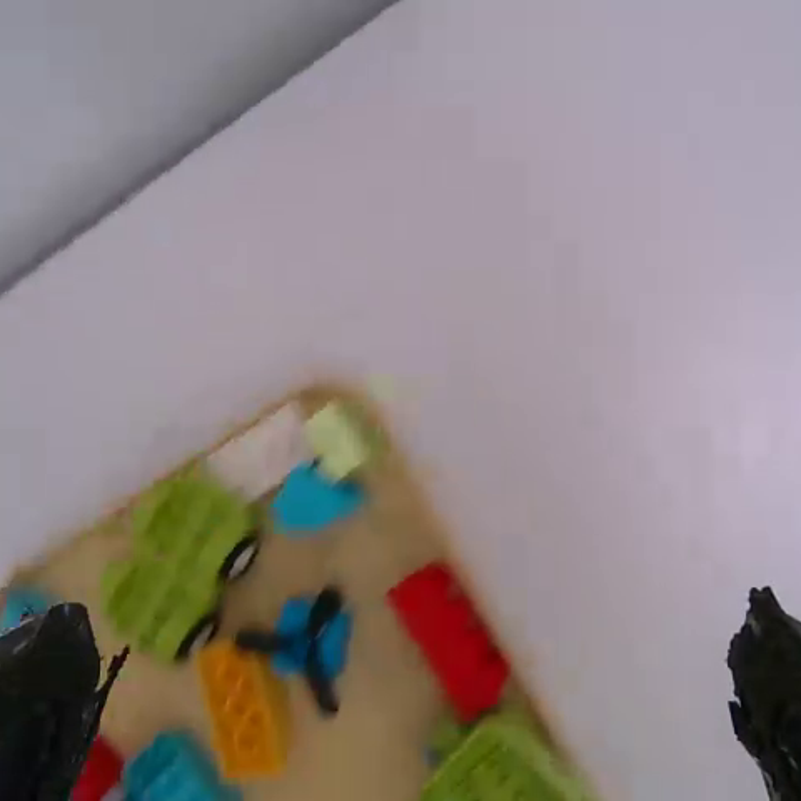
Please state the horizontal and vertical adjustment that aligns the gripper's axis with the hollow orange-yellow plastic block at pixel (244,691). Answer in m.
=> left by 0.080, then down by 0.189
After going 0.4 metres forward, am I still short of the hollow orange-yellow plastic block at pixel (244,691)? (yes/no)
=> no
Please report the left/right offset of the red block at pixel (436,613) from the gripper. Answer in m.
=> right by 0.012
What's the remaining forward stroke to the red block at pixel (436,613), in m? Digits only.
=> 0.149
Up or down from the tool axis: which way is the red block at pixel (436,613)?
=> down
